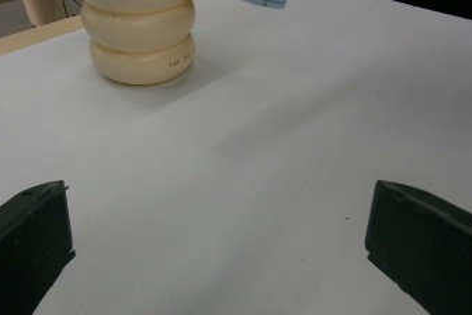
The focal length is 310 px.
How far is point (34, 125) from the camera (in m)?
0.255
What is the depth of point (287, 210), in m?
0.200
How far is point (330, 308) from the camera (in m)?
0.159
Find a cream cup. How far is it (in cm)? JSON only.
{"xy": [138, 44], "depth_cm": 25.5}
